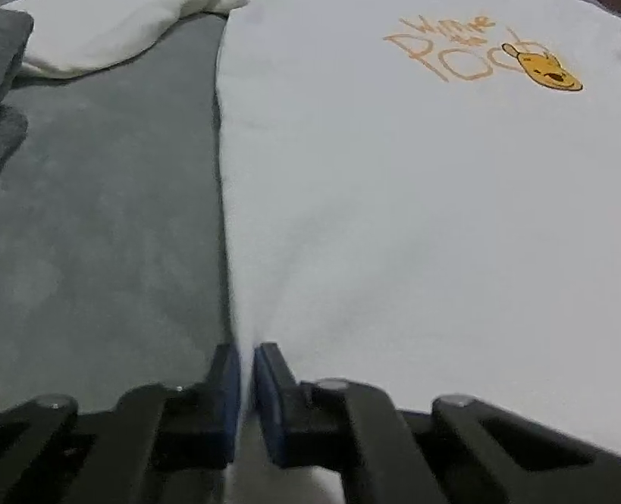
[request] Estimate the distance from the camera to the white long-sleeve shirt near 431,176. In cm, please.
[reply] Roughly 25 centimetres.
[request] Estimate depth: the surface at 90,270. In cm, please.
[reply] The camera is 18 centimetres from the surface at 90,270.
[request] What's the depth of the bed near 104,252 in this frame? In cm, please.
[reply] I'd say 18 centimetres.
[request] Say which is more distant from the camera: the surface at 605,84 or the surface at 98,186.
[reply] The surface at 605,84 is further.
